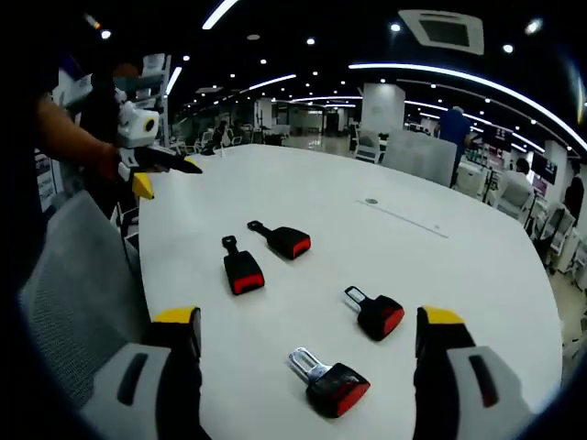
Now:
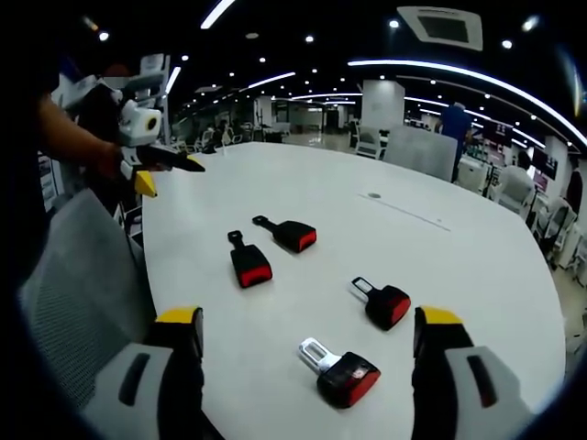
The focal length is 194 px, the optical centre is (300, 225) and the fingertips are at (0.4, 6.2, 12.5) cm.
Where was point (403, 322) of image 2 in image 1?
[395, 332]
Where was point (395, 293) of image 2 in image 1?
[388, 304]
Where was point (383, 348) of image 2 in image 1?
[375, 359]
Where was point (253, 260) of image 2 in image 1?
[246, 267]
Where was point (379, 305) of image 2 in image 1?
[371, 316]
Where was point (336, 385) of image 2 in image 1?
[324, 395]
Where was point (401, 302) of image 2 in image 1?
[394, 312]
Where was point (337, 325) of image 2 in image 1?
[328, 335]
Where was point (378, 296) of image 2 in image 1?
[371, 306]
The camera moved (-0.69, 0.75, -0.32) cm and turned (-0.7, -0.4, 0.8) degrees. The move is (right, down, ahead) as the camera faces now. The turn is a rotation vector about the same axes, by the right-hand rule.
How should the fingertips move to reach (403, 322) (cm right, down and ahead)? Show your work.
In image 1: (395, 332)
Lens distortion: too large to triangulate
Estimated depth ≈ 20.4 cm
Right of the camera ≈ 13.3 cm
Down from the camera ≈ 12.7 cm
From the fingertips = (right, down, depth) − fingertips = (13.3, 12.7, 20.4) − (0.4, 6.2, 12.5) = (12.9, 6.5, 7.9) cm
If I closed now, would that point be between the fingertips? no
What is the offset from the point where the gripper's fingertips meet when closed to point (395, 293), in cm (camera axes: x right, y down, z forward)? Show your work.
In image 1: (388, 304)
Lens distortion: too large to triangulate
Estimated depth ≈ 21.3 cm
Right of the camera ≈ 12.0 cm
Down from the camera ≈ 8.7 cm
From the fingertips = (right, down, depth) − fingertips = (12.0, 8.7, 21.3) − (0.4, 6.2, 12.5) = (11.6, 2.5, 8.8) cm
If I closed now, would that point be between the fingertips? no
